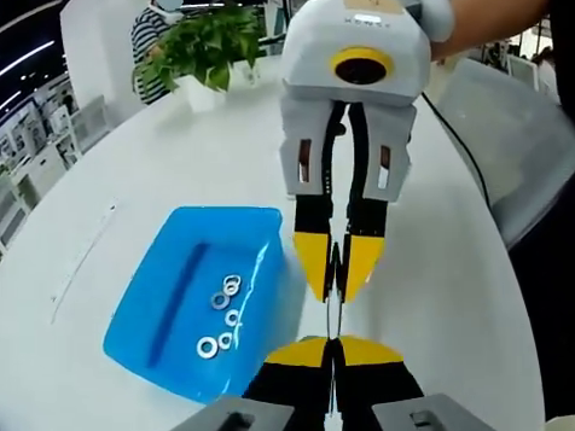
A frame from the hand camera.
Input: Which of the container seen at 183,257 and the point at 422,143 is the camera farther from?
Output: The point at 422,143.
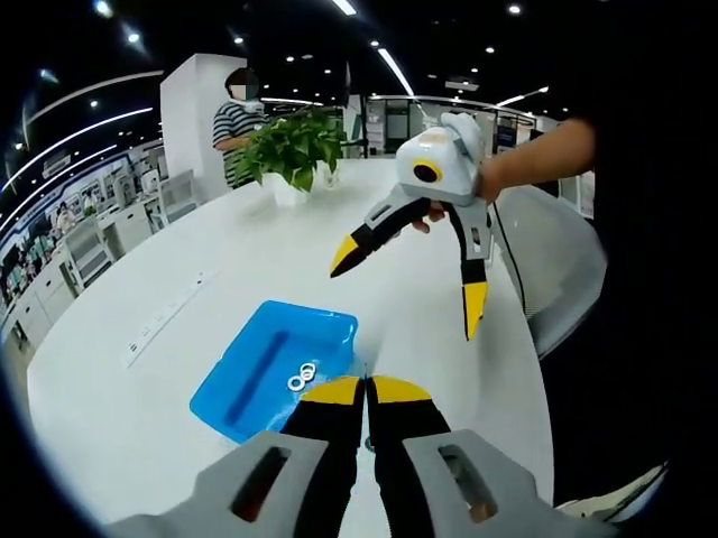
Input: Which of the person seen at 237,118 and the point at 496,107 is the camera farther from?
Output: The point at 496,107.
